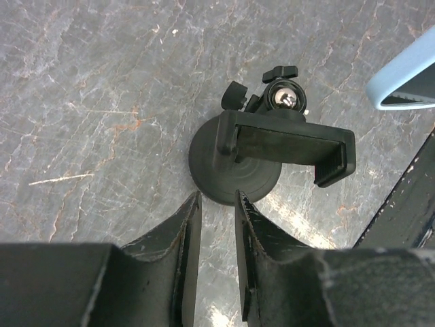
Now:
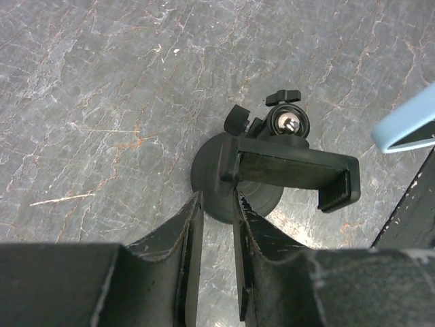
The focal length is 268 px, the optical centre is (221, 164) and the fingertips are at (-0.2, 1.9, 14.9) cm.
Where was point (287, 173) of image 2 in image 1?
[284, 147]
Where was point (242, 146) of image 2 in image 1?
[240, 119]
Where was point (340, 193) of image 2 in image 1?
[336, 166]
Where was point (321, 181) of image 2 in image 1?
[317, 155]
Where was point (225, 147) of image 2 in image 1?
[223, 121]
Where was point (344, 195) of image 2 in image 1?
[340, 167]
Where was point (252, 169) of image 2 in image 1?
[249, 143]
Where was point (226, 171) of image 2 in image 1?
[224, 144]
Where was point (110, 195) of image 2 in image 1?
[108, 175]
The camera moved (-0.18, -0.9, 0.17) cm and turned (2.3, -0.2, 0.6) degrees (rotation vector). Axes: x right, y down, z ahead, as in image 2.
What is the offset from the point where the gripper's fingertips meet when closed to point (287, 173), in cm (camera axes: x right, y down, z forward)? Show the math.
Match in image 1: (284, 147)
Lens distortion: small
Without the rotation = (284, 147) rotated by (-2.3, 0.2, -0.6) degrees = (285, 157)
Disparity in y = 157 - 173 = -16 px
Pixels from centre = 157 - 164 = -7 px
Depth = (focal length * move down - pixels from centre * move ahead) / disparity = (268 * (-0.9) - (-7) * 0.17) / (-16) = (-241.2 - (-1.19)) / (-16) = -240.01 / (-16) = 15.0 cm
Right of the camera = (x - centre x) * depth / focal length = (287 - 221) * 15.0 / 268 = 3.7 cm
Down from the camera = (y - centre y) * depth / focal length = (173 - 164) * 15.0 / 268 = 0.5 cm
From the fingertips = (right, down, depth) - fingertips = (3.7, 0.5, 15.0) - (-0.2, 1.9, 14.9) = (3.9, -1.4, 0.1) cm
Would the fingertips close on that exact spot? maybe
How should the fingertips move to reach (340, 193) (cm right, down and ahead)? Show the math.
Match in image 1: (336, 166)
Lens distortion: small
Without the rotation = (336, 166) rotated by (-2.3, 0.2, -0.6) degrees = (337, 176)
Disparity in y = 176 - 193 = -17 px
Pixels from centre = 176 - 164 = 12 px
Depth = (focal length * move down - pixels from centre * move ahead) / disparity = (268 * (-0.9) - 12 * 0.17) / (-17) = (-241.2 - 2.04) / (-17) = -243.24 / (-17) = 14.3 cm
Right of the camera = (x - centre x) * depth / focal length = (340 - 221) * 14.3 / 268 = 6.3 cm
Down from the camera = (y - centre y) * depth / focal length = (193 - 164) * 14.3 / 268 = 1.5 cm
From the fingertips = (right, down, depth) - fingertips = (6.3, 1.5, 14.3) - (-0.2, 1.9, 14.9) = (6.5, -0.4, -0.6) cm
Would the fingertips close on that exact spot? no
